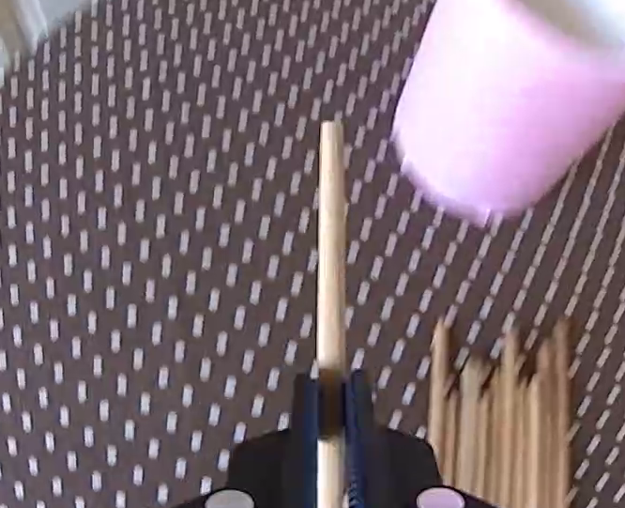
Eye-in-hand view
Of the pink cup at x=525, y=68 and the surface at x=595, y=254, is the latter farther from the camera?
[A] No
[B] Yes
[B] Yes
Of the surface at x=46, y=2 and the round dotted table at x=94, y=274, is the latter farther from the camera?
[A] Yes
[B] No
[B] No
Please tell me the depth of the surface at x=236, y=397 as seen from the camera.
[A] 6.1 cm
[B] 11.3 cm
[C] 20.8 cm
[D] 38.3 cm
[C] 20.8 cm
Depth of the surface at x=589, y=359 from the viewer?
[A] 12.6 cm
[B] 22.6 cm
[B] 22.6 cm
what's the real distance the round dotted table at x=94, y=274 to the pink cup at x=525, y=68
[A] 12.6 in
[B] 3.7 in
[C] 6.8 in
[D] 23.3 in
[C] 6.8 in
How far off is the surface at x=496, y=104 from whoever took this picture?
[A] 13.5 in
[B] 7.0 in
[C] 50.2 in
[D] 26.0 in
[B] 7.0 in
